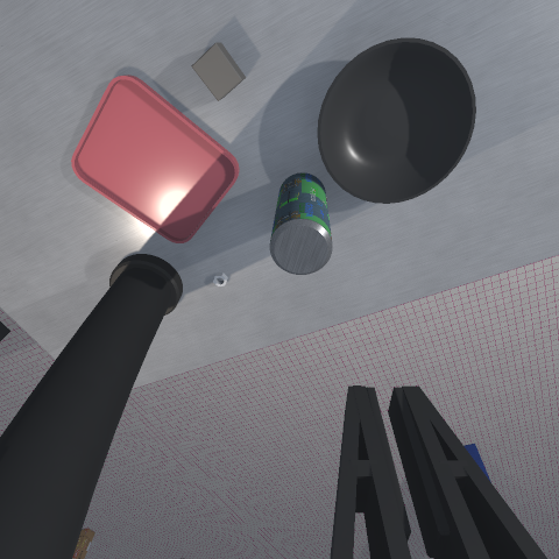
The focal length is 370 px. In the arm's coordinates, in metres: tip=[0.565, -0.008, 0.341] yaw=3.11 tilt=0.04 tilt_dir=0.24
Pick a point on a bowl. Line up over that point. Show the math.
Bowl: at (396, 120)
Where the gripper would land: (326, 139)
Gap right in the picture ≈ 0.070 m
Gap up in the picture ≈ 0.015 m
Picture right, in the arm's axes = (cos(yaw), sin(yaw)) = (cos(3.11), sin(3.11)) = (-1.000, 0.032)
Picture up, in the arm's axes = (-sin(yaw), cos(yaw)) = (-0.032, -1.000)
Move = gap right × picture right + gap up × picture up = 0.070 × (-1.000, 0.032) + 0.015 × (-0.032, -1.000) = (-0.070, -0.013) m
Goal = tip + move = (0.565, -0.008) + (-0.070, -0.013) = (0.495, -0.021) m
Length of the move = √((-0.070)² + (-0.013)²) = 0.071 m
Already lined up (within 0.02 m)? 0.071 ≥ 0.02, so no
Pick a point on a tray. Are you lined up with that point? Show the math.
Tray: at (153, 161)
Where the gripper would land: (326, 139)
Gap right in the picture ≈ -0.186 m
Gap up in the picture ≈ -0.032 m
Picture right, in the arm's axes = (cos(yaw), sin(yaw)) = (cos(3.11), sin(3.11)) = (-1.000, 0.032)
Picture up, in the arm's axes = (-sin(yaw), cos(yaw)) = (-0.032, -1.000)
Move = gap right × picture right + gap up × picture up = -0.186 × (-1.000, 0.032) + (-0.032) × (-0.032, -1.000) = (0.187, 0.026) m
Goal = tip + move = (0.565, -0.008) + (0.187, 0.026) = (0.752, 0.018) m
Length of the move = √(0.187² + 0.026²) = 0.189 m
Lined up (within 0.02 m)? 0.189 ≥ 0.02, so no
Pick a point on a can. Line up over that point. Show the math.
Can: at (302, 226)
Where the gripper would land: (326, 139)
Gap right in the picture ≈ -0.022 m
Gap up in the picture ≈ -0.044 m
Picture right, in the arm's axes = (cos(yaw), sin(yaw)) = (cos(3.11), sin(3.11)) = (-1.000, 0.032)
Picture up, in the arm's axes = (-sin(yaw), cos(yaw)) = (-0.032, -1.000)
Move = gap right × picture right + gap up × picture up = -0.022 × (-1.000, 0.032) + (-0.044) × (-0.032, -1.000) = (0.023, 0.043) m
Goal = tip + move = (0.565, -0.008) + (0.023, 0.043) = (0.588, 0.035) m
Length of the move = √(0.023² + 0.043²) = 0.049 m
Already lined up (within 0.02 m)? 0.049 ≥ 0.02, so no
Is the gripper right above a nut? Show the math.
Nut: at (220, 282)
Where the gripper would land: (326, 139)
Gap right in the picture ≈ -0.125 m
Gap up in the picture ≈ -0.186 m
Picture right, in the arm's axes = (cos(yaw), sin(yaw)) = (cos(3.11), sin(3.11)) = (-1.000, 0.032)
Picture up, in the arm's axes = (-sin(yaw), cos(yaw)) = (-0.032, -1.000)
Move = gap right × picture right + gap up × picture up = -0.125 × (-1.000, 0.032) + (-0.186) × (-0.032, -1.000) = (0.131, 0.182) m
Goal = tip + move = (0.565, -0.008) + (0.131, 0.182) = (0.696, 0.174) m
Length of the move = √(0.131² + 0.182²) = 0.224 m
Lined up (within 0.02 m)? 0.224 ≥ 0.02, so no
